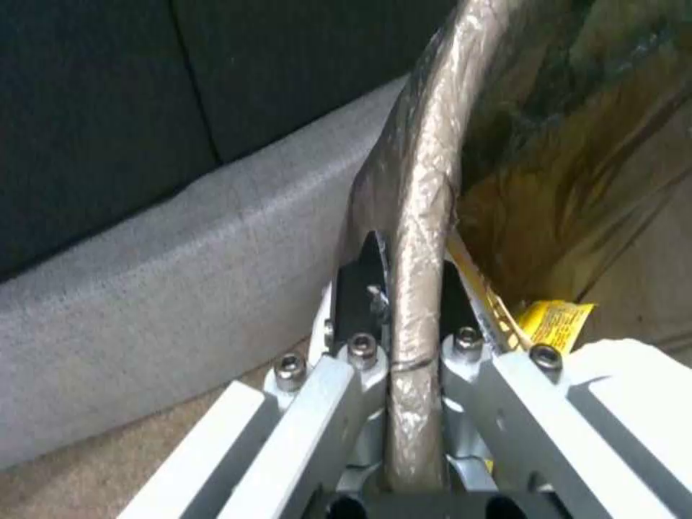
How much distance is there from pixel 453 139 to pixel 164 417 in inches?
15.65

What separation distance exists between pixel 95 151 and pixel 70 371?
0.170 meters

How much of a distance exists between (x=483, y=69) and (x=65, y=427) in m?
0.450

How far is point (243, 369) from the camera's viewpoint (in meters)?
0.406

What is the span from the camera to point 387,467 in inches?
3.47

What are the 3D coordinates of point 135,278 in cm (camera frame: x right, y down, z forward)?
(-17.5, 1.0, 28.9)

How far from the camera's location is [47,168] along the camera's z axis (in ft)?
0.778

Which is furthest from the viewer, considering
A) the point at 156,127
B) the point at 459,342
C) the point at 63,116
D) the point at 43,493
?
the point at 43,493

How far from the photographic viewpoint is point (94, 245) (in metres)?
0.286

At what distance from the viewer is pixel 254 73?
10.95 inches

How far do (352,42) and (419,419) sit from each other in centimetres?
28.4

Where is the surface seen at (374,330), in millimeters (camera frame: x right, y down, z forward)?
(9, 14, 99)

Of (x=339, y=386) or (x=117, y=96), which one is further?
(x=117, y=96)

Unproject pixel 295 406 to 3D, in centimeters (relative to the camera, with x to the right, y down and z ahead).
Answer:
(-1.0, 2.3, 7.4)

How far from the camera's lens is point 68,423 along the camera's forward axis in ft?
1.160

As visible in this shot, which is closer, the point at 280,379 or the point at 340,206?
the point at 280,379

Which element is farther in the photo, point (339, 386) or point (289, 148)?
point (289, 148)

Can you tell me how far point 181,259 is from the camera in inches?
11.64

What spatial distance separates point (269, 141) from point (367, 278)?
0.800 ft

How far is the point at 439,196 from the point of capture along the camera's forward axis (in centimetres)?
9.6

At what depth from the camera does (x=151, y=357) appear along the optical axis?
1.124ft

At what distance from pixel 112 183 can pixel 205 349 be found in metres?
0.156

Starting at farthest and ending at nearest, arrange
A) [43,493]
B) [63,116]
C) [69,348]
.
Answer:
[43,493] > [69,348] > [63,116]
